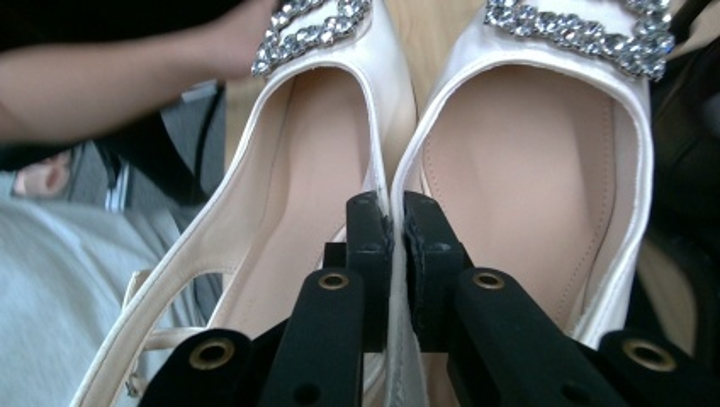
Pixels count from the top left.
closer one? pixel (561,270) / pixel (292,95)
Pixel (561,270) is closer to the camera.
Report the depth value at pixel (316,304).
Pixel (316,304) sits about 0.067 meters away.
How far back from the lens is pixel (535,251)?
The depth is 0.144 meters.
Which is the more faraway one, pixel (637,275) or pixel (515,190)?
pixel (637,275)
Say the depth of pixel (318,185).
Roughly 0.172 meters from the viewpoint.
